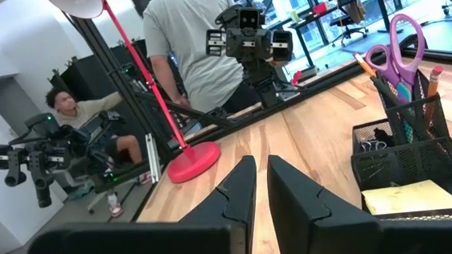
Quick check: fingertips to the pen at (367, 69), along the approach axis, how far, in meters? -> 0.257 meters.
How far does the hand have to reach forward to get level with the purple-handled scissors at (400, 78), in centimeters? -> 24.2 centimeters.
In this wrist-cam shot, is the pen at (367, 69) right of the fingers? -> Yes.
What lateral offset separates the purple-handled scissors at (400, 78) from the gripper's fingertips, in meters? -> 0.195 meters to the right.
